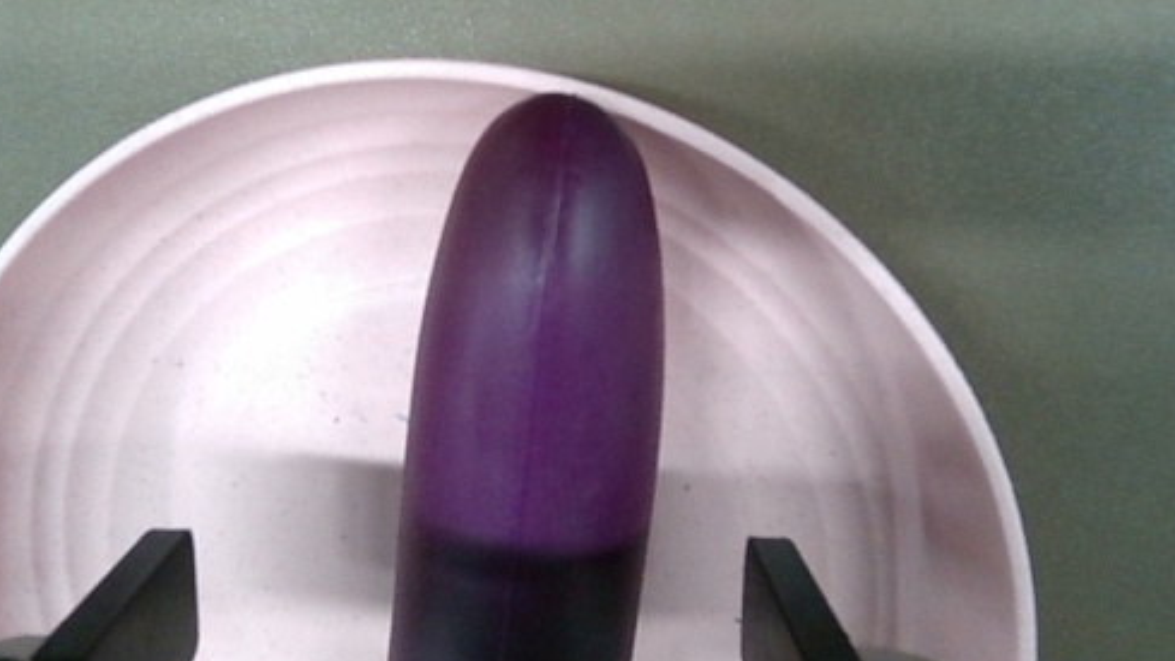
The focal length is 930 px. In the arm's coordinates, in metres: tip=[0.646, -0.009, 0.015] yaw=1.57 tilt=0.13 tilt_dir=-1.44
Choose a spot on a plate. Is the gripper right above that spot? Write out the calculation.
Plate: at (181, 347)
Where the gripper would land: (470, 590)
Gap right in the image ≈ -0.056 m
Gap up in the image ≈ 0.042 m
Image right, in the arm's axes = (cos(yaw), sin(yaw)) = (cos(1.57), sin(1.57)) = (0.001, 1.000)
Image up, in the arm's axes = (-sin(yaw), cos(yaw)) = (-1.000, 0.001)
Move = gap right * image right + gap up * image up = -0.056 * (0.001, 1.000) + 0.042 * (-1.000, 0.001) = (-0.042, -0.056) m
Goal = tip + move = (0.646, -0.009) + (-0.042, -0.056) = (0.604, -0.065) m
Length of the move = sqrt((-0.042)^2 + (-0.056)^2) = 0.070 m
Lined up (within 0.02 m)? 0.070 >= 0.02, so no
